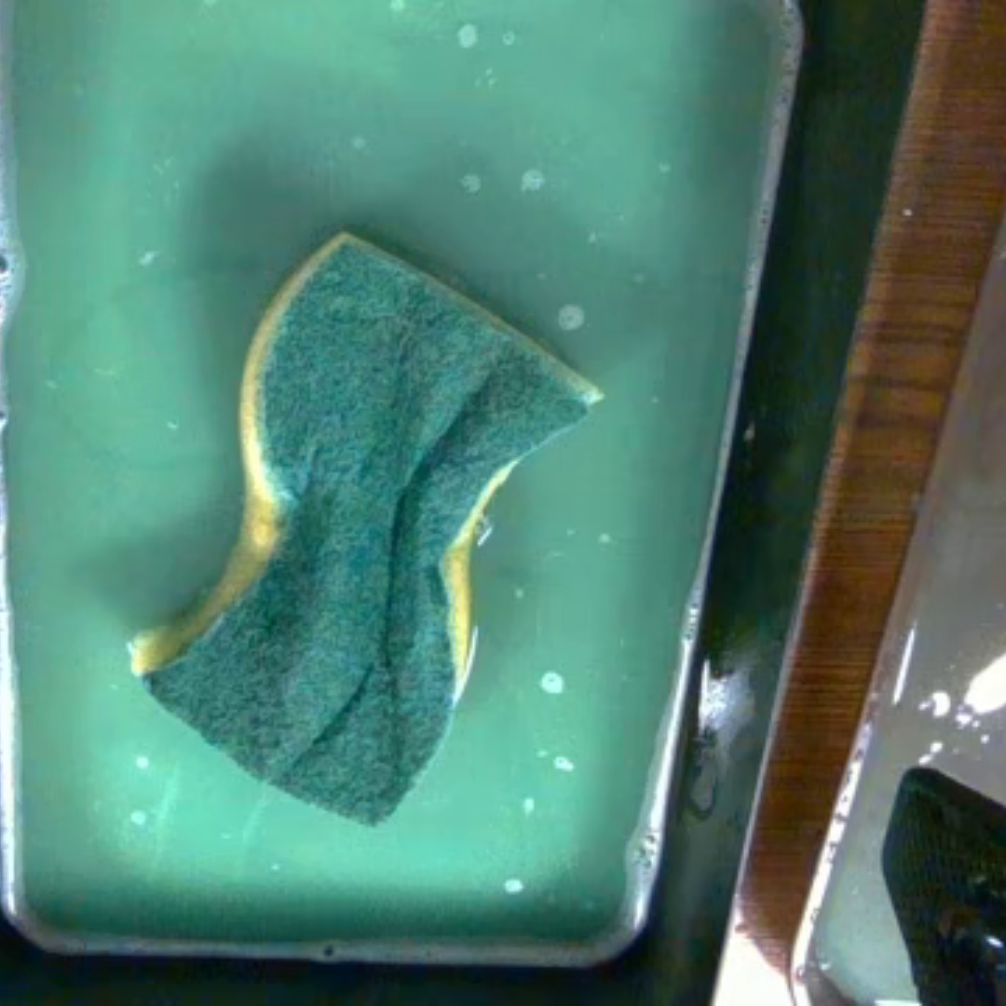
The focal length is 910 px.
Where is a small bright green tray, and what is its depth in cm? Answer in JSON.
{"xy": [82, 169], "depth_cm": 19.8}
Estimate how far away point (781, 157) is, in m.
0.206
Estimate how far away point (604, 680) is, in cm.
23.6
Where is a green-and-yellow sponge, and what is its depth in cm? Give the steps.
Position in the image: (361, 532)
Edges: (241, 767), (462, 293)
Size in pixels = sqrt((462 - 241)**2 + (767 - 293)**2) = 523 px
Real size ~ 11.8 cm
Depth = focal length * real size / size in pixels = 910 * 11.8 / 523 = 20.5 cm
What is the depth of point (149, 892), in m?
0.243
